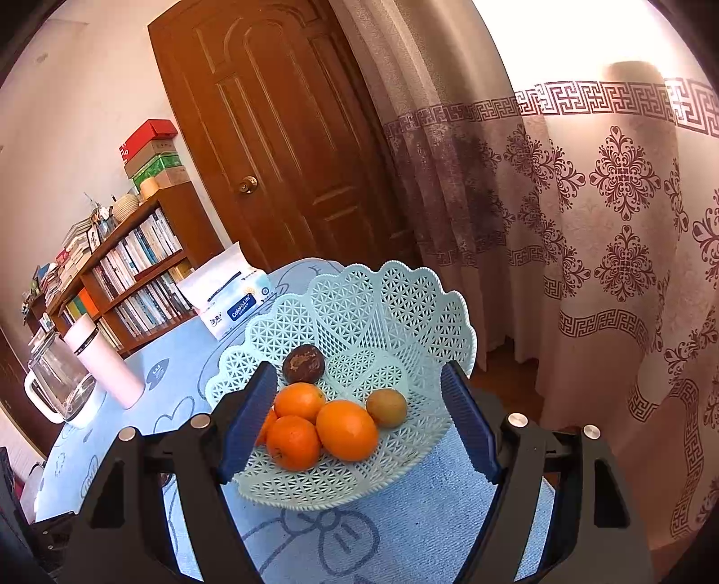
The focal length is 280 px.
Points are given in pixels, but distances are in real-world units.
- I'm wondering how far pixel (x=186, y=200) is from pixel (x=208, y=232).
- ~18.0 centimeters
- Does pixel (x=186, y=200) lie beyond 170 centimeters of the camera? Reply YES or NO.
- NO
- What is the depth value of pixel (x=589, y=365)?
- ~42.0 centimeters
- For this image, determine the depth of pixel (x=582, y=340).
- ~40.3 centimeters
